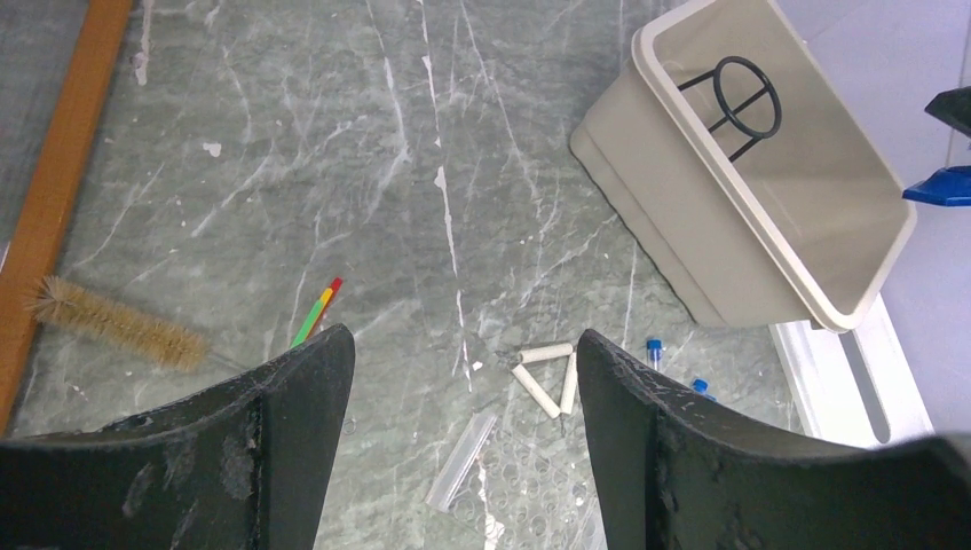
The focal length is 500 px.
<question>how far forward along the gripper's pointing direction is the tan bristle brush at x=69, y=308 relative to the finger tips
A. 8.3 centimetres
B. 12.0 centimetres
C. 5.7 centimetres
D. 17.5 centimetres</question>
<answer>A</answer>
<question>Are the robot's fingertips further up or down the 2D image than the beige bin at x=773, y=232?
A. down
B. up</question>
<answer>A</answer>
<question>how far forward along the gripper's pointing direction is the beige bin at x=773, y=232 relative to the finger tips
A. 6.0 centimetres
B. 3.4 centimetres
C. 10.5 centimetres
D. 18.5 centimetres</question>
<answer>D</answer>
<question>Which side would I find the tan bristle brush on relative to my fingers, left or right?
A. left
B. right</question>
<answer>A</answer>
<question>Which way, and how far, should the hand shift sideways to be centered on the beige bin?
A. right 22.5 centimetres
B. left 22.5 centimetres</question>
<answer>A</answer>
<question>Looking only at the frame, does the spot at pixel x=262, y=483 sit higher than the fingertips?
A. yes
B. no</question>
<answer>B</answer>
